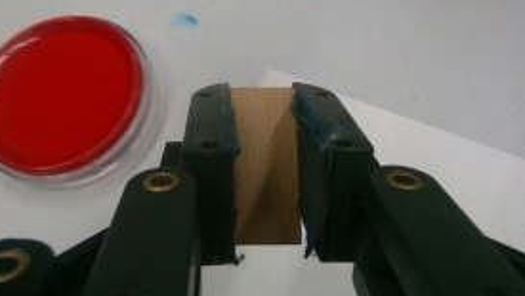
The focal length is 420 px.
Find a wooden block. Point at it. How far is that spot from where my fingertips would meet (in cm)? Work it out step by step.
Where the fingertips would meet: pixel (257, 129), depth ≈ 10.8 cm
Wooden block: pixel (268, 222), depth ≈ 10.2 cm
Forward = object depth - fingertip depth = 10.2 - 10.8 = -0.6 cm
Right of the fingertips ≈ 0.3 cm
Down from the fingertips ≈ 2.3 cm
Straight-line distance = √(forward² + right² + down²) = √((-0.6)² + 0.3² + 2.3²) = 2.4 cm
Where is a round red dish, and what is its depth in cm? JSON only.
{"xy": [58, 111], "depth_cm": 17.6}
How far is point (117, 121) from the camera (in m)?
0.17
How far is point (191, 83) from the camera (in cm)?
18.9
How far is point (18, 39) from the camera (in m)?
0.19
